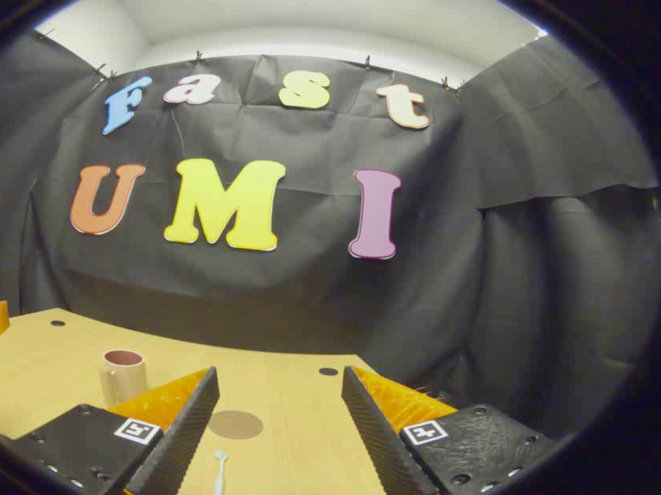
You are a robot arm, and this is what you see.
I'm trying to figure out if pixel x=419, y=126 or pixel x=151, y=363 is closer to the camera. Which?
Pixel x=151, y=363.

I'm trying to figure out if pixel x=202, y=80 or pixel x=278, y=371 is closer to the camera. Which?
Pixel x=278, y=371.

I'm trying to figure out if pixel x=237, y=279 or pixel x=260, y=416 is closer to the camera. Which?
Pixel x=260, y=416.

From where this photo was taken, how far away is pixel x=237, y=93?
~784 mm.

